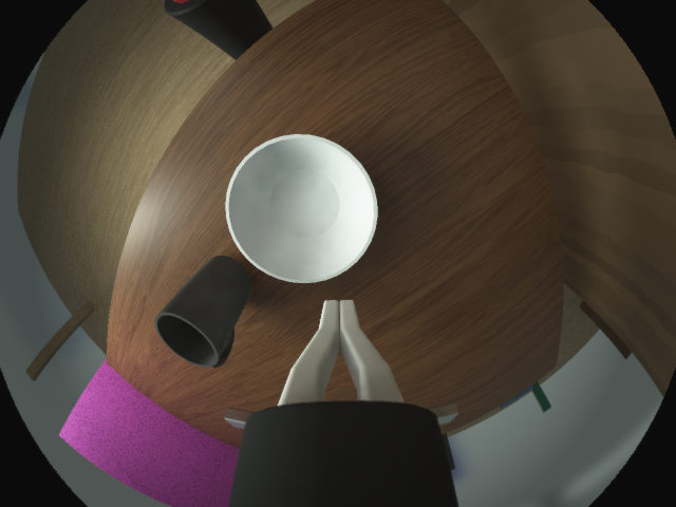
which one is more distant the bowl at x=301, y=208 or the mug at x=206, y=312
the bowl
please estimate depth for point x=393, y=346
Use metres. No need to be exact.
0.29 m
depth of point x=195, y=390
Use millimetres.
383 mm
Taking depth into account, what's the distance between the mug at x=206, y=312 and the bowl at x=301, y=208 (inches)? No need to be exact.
5 in
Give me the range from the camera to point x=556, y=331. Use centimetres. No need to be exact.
30 cm
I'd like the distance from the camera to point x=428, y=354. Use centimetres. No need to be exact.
30 cm
